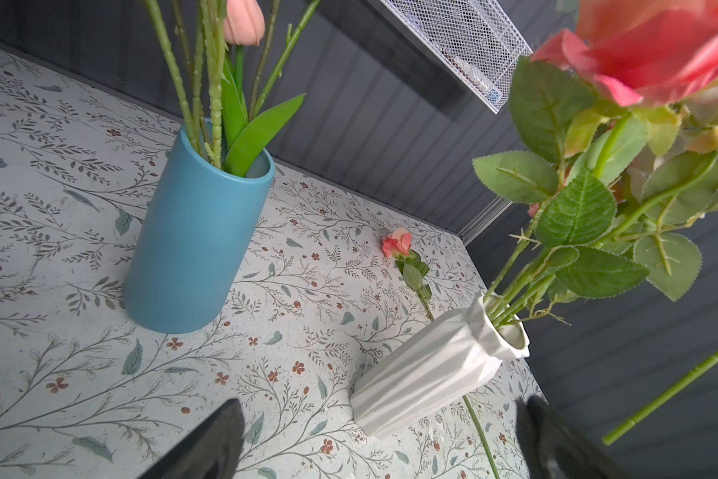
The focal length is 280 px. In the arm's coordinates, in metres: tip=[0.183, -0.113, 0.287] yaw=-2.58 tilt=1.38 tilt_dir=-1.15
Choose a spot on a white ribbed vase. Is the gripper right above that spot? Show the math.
White ribbed vase: at (432, 370)
Going straight down, the gripper lands: below the image
Offset right in the image ~ 0.151 m
Offset up in the image ~ 0.114 m
Image right, in the arm's axes = (cos(yaw), sin(yaw)) = (cos(-2.58), sin(-2.58)) = (-0.846, -0.533)
Image up, in the arm's axes = (-sin(yaw), cos(yaw)) = (0.533, -0.846)
Move = offset right * image right + offset up * image up = 0.151 * (-0.846, -0.533) + 0.114 * (0.533, -0.846) = (-0.067, -0.177) m
Goal = tip + move = (0.183, -0.113) + (-0.067, -0.177) = (0.116, -0.290) m
Distance to move = sqrt((-0.067)**2 + (-0.177)**2) = 0.189 m
Lined up (within 0.02 m)? 0.189 >= 0.02, so no
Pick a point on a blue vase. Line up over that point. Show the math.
Blue vase: at (198, 243)
Going straight down, the gripper lands: below the image
Offset right in the image ~ -0.097 m
Offset up in the image ~ 0.150 m
Image right, in the arm's axes = (cos(yaw), sin(yaw)) = (cos(-2.58), sin(-2.58)) = (-0.846, -0.533)
Image up, in the arm's axes = (-sin(yaw), cos(yaw)) = (0.533, -0.846)
Move = offset right * image right + offset up * image up = -0.097 * (-0.846, -0.533) + 0.150 * (0.533, -0.846) = (0.162, -0.075) m
Goal = tip + move = (0.183, -0.113) + (0.162, -0.075) = (0.345, -0.188) m
Distance to move = sqrt(0.162**2 + (-0.075)**2) = 0.179 m
Lined up before moving (within 0.02 m)? 0.179 >= 0.02, so no
